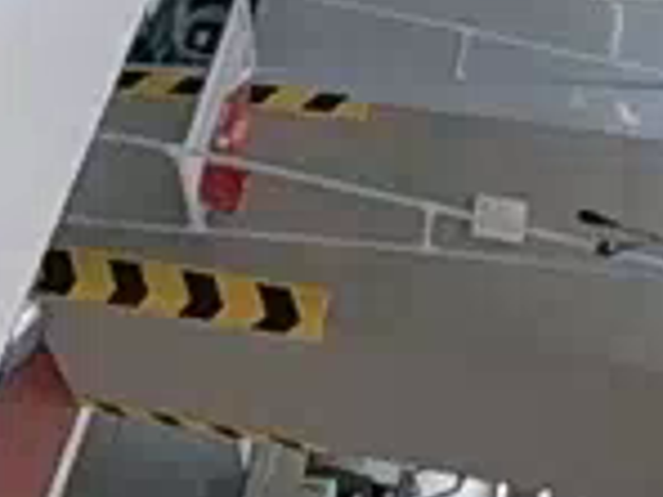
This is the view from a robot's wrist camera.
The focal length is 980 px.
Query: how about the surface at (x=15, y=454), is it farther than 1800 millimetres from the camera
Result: yes
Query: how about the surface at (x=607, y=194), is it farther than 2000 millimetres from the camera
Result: yes
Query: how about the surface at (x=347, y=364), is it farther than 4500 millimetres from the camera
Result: no
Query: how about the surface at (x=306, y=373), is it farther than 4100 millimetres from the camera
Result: no
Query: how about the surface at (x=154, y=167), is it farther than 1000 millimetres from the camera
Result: yes
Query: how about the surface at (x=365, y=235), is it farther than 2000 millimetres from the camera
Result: yes
